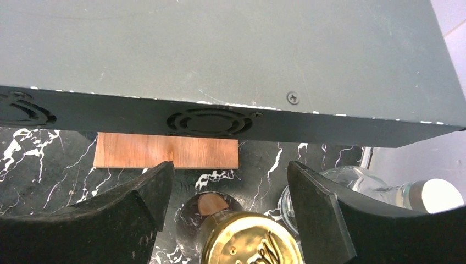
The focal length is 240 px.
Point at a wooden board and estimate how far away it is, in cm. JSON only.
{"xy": [125, 150], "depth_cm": 36.8}
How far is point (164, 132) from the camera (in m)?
0.11
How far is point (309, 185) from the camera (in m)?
0.11
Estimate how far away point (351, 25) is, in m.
0.12
